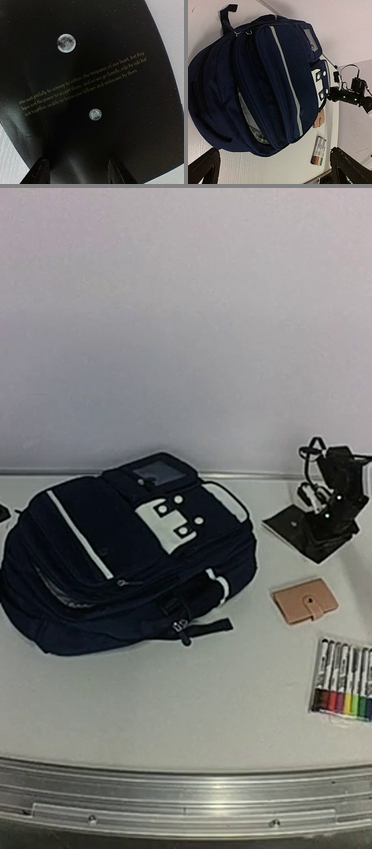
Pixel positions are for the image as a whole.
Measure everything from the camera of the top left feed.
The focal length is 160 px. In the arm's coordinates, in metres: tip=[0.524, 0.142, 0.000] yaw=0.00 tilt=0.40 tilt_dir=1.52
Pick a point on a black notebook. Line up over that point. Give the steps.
Black notebook: pixel (75, 79)
Spot straight below the gripper: (84, 163)
Gap right in the picture ≈ -0.005 m
Gap up in the picture ≈ 0.054 m
Picture right, in the arm's axes = (cos(yaw), sin(yaw)) = (cos(0.00), sin(0.00)) = (1.000, 0.000)
Picture up, in the arm's axes = (-sin(yaw), cos(yaw)) = (0.000, 1.000)
Move = gap right × picture right + gap up × picture up = -0.005 × (1.000, 0.000) + 0.054 × (0.000, 1.000) = (-0.005, 0.054) m
New position = tip + move = (0.524, 0.142) + (-0.005, 0.054) = (0.519, 0.196) m
Distance to move = √((-0.005)² + 0.054²) = 0.054 m
Lined up already (within 0.02 m)? 0.054 ≥ 0.02, so no
